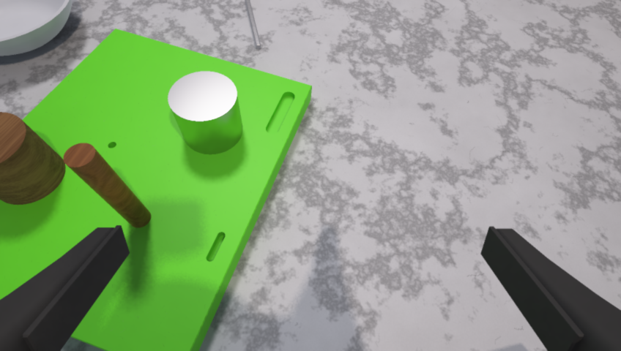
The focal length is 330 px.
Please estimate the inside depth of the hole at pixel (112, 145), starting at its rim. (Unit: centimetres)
0.5
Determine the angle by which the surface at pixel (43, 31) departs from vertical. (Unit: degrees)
28
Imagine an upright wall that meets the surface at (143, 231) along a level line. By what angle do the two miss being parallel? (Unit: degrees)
89
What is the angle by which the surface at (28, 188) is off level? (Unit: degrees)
90
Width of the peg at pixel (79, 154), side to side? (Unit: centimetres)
1.2
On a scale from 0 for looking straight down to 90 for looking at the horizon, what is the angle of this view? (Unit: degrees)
30
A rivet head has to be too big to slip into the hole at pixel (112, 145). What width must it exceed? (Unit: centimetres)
0.5
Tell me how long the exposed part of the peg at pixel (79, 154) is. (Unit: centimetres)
6.6
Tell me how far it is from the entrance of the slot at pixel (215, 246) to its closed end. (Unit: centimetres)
0.6
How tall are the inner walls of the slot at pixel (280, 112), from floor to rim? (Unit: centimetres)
0.4
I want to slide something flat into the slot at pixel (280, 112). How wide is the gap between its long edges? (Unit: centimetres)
0.9
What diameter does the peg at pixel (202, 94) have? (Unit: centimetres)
4.0
